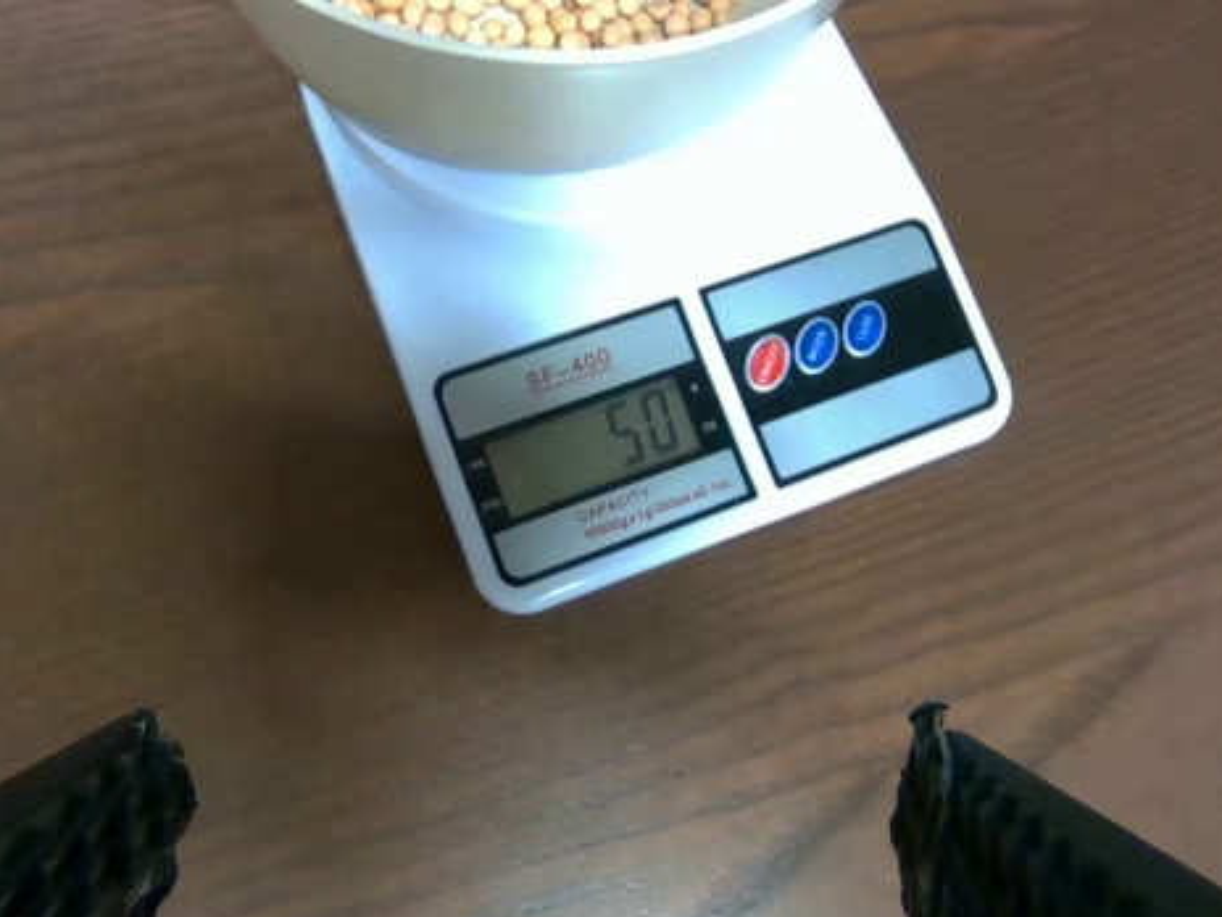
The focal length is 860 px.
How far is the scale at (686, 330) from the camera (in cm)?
23.5
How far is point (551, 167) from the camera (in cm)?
18.2
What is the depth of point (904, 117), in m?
0.267
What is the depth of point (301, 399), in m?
0.231
